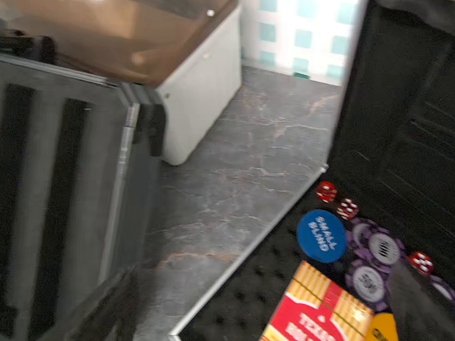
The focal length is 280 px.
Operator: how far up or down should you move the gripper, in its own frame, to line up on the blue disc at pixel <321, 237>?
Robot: Down 128mm.
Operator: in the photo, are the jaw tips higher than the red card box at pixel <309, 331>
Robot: Yes.
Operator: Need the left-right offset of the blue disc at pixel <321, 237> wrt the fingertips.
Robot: Right 60mm.
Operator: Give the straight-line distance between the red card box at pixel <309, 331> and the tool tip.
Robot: 165mm.
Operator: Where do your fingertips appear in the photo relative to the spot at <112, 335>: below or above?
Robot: Above.
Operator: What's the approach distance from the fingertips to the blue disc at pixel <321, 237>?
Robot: 144mm.
